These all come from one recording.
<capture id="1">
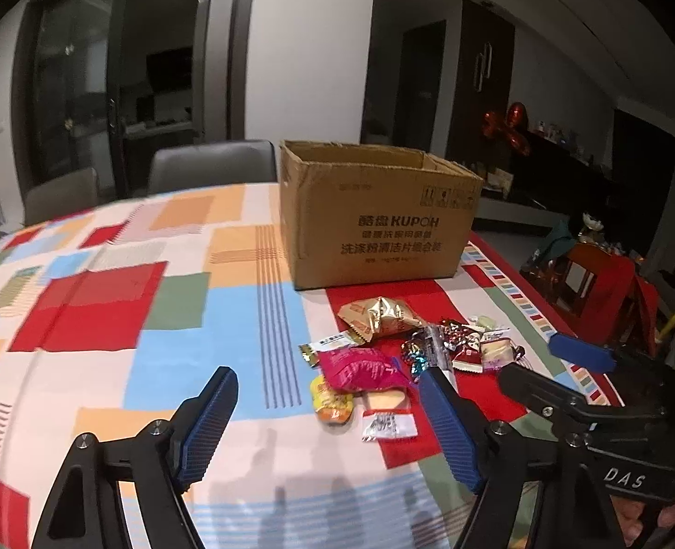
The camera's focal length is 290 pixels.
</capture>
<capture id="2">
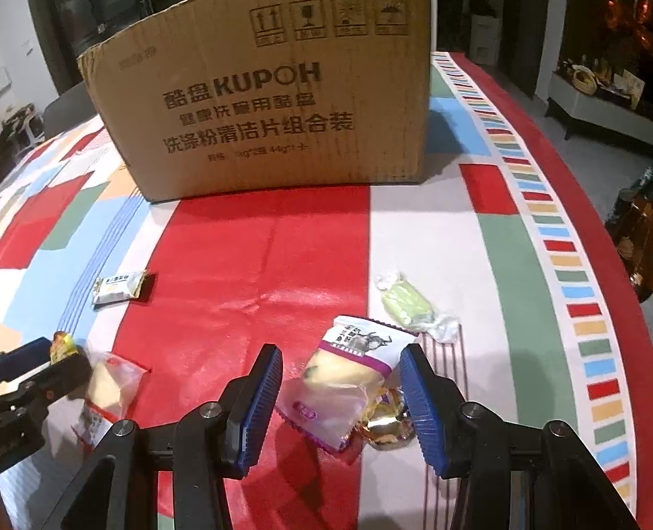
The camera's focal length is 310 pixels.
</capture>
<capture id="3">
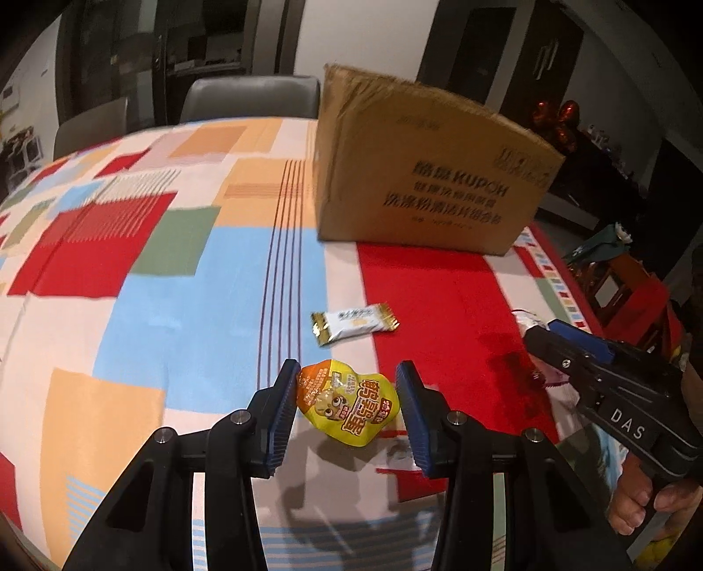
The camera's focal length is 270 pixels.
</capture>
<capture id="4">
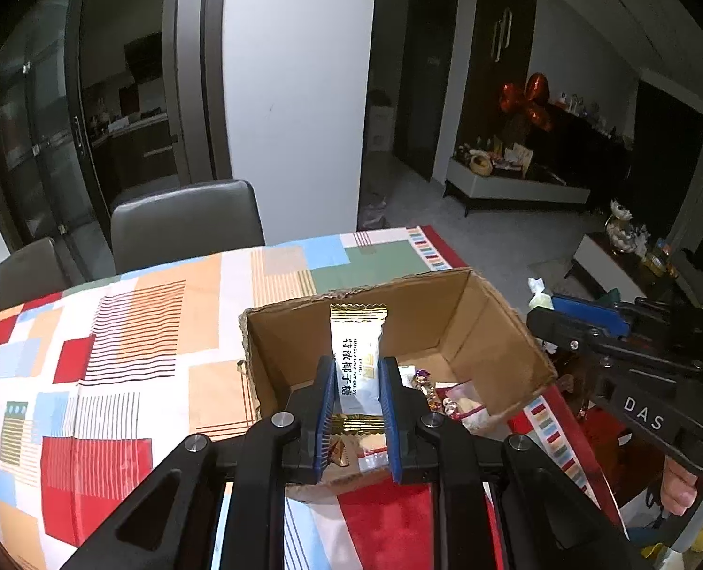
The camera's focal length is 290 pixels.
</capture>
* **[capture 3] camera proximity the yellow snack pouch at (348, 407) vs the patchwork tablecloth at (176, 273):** The yellow snack pouch.
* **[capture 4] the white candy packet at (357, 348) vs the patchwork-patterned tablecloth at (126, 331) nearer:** The white candy packet.
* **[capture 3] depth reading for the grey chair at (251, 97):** 51.0 centimetres.
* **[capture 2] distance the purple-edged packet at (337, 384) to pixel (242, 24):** 18.3 centimetres.
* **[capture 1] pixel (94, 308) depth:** 26.8 centimetres.
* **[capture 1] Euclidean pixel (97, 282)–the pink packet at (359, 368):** 39.0 centimetres.
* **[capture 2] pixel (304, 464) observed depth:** 11.3 centimetres.
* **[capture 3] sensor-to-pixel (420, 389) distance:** 9.4 centimetres.
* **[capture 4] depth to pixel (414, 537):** 20.8 centimetres.
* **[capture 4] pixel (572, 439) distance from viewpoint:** 27.1 centimetres.
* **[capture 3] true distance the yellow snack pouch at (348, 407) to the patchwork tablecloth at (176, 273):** 18.8 centimetres.
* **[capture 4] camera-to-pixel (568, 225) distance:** 240.3 centimetres.
